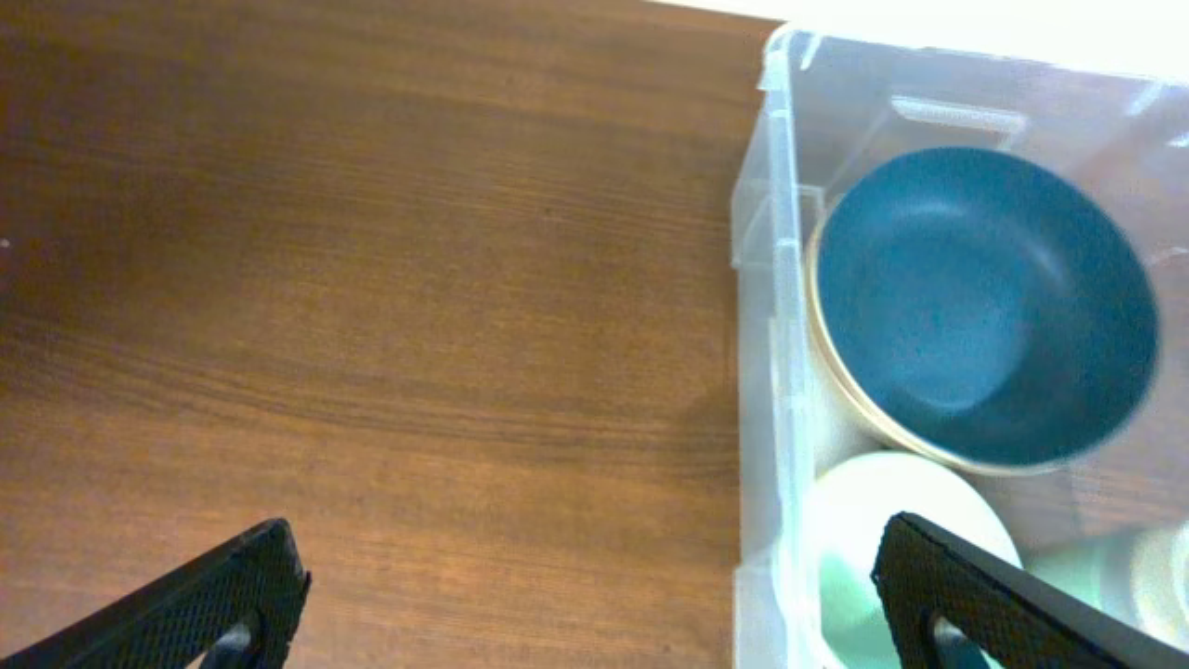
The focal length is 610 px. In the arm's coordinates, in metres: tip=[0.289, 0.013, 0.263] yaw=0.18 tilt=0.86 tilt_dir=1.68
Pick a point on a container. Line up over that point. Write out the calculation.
Container: at (868, 101)
Where the gripper would land: (552, 582)
Offset right in the picture ≈ 0.189 m
Offset up in the picture ≈ 0.285 m
Picture right, in the arm's axes = (cos(yaw), sin(yaw)) = (cos(0.18), sin(0.18)) = (0.984, 0.179)
Picture up, in the arm's axes = (-sin(yaw), cos(yaw)) = (-0.179, 0.984)
Move = offset right × picture right + offset up × picture up = 0.189 × (0.984, 0.179) + 0.285 × (-0.179, 0.984) = (0.135, 0.314) m
New position = tip + move = (0.289, 0.013) + (0.135, 0.314) = (0.424, 0.327) m
Distance to move = √(0.135² + 0.314²) = 0.342 m
Already lined up (within 0.02 m)? 0.342 ≥ 0.02, so no
